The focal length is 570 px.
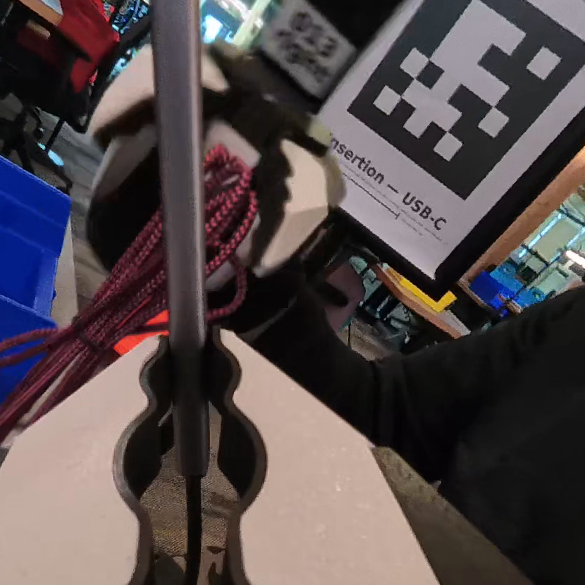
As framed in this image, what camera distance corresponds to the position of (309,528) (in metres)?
0.076

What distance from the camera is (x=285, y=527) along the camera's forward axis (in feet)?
0.248

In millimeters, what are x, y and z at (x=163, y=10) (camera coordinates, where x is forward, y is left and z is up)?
(112, 25, 49)

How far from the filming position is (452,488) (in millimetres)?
433

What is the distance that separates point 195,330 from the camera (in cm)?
12.5

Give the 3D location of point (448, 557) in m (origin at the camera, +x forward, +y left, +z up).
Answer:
(0.075, -0.020, -0.036)

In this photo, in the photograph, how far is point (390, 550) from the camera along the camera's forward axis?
7.4cm

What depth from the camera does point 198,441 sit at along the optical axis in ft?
0.427

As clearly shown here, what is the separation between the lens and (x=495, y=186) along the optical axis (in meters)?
0.625

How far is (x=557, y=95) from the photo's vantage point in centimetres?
60.5

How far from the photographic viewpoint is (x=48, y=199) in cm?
48.4
